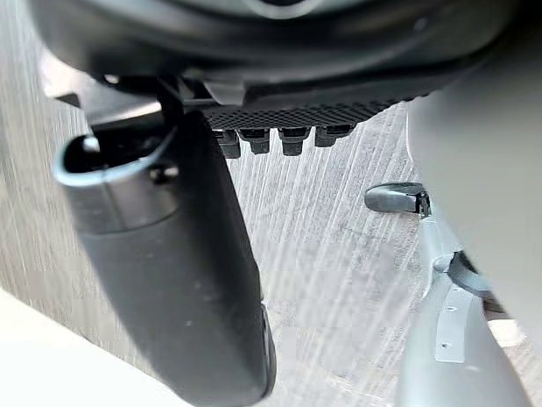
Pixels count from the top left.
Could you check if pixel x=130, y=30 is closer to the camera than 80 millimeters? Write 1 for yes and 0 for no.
1
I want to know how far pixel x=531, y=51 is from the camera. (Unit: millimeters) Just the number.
74
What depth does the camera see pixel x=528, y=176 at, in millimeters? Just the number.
101
